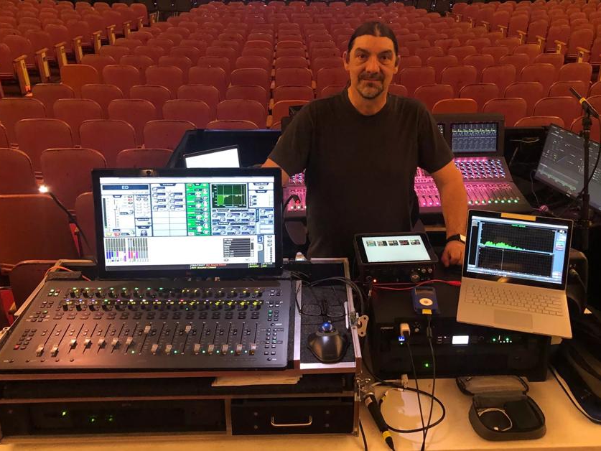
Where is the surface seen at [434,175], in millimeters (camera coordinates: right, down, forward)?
(543, -203, 2048)

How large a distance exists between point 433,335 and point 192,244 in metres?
0.75

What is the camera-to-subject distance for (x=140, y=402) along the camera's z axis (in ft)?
4.18

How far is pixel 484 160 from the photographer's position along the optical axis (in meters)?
2.82

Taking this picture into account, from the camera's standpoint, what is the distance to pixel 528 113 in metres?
5.08

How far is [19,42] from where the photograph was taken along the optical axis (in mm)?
7489

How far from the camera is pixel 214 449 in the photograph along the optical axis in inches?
49.9

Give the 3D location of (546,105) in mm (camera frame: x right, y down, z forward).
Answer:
(2277, -1105, 4614)

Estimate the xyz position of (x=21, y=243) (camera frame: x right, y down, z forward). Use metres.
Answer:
(-1.44, 0.09, 2.70)

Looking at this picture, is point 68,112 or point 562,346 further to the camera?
point 68,112

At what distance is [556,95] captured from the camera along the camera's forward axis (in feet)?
17.2

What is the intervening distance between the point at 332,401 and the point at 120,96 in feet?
15.5

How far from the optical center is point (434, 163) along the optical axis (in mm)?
2011

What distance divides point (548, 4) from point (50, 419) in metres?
12.8

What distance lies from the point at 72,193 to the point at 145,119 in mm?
1451

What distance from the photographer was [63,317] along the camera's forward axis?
1385 millimetres

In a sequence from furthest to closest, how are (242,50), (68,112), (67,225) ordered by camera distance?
(242,50)
(68,112)
(67,225)

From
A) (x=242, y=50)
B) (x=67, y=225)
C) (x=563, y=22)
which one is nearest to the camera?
(x=67, y=225)

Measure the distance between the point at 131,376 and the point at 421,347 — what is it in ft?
2.51

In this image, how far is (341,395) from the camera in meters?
1.25

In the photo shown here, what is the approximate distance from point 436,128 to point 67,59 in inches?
328

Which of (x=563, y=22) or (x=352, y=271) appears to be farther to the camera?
(x=563, y=22)

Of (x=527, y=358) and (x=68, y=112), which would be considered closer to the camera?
(x=527, y=358)
